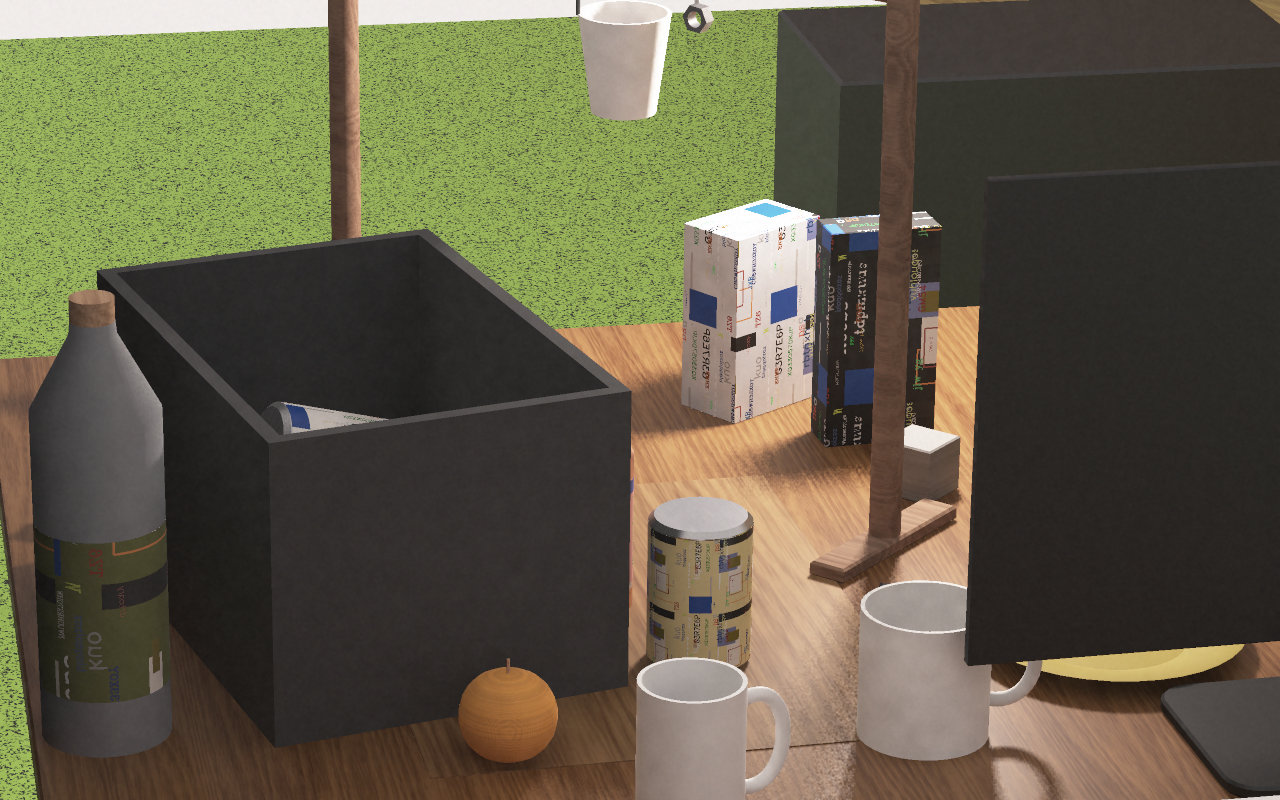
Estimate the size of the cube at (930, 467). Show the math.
Actual size: about 5.6 cm
Edge pixels: (930, 498), (932, 429)
Apparent size = sqrt((932 - 930)^2 + (498 - 429)^2) = 69 px
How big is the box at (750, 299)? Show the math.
Actual size: about 17.6 cm
Edge pixels: (748, 418), (752, 203)
Apparent size = sqrt((752 - 748)^2 + (418 - 203)^2) = 215 px
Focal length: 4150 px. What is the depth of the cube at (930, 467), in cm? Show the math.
Depth = focal length * actual size / apparent size = 4150 * 5.6 / 69 = 336.8 cm
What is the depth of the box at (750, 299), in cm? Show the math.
Depth = focal length * actual size / apparent size = 4150 * 17.6 / 215 = 339.7 cm
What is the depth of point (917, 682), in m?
2.77
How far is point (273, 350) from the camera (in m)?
3.11
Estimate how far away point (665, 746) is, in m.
2.62
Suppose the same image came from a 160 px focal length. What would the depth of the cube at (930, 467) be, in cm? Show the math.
Depth = focal length * actual size / apparent size = 160 * 5.6 / 69 = 13.0 cm
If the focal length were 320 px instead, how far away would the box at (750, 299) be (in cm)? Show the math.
Depth = focal length * actual size / apparent size = 320 * 17.6 / 215 = 26.2 cm
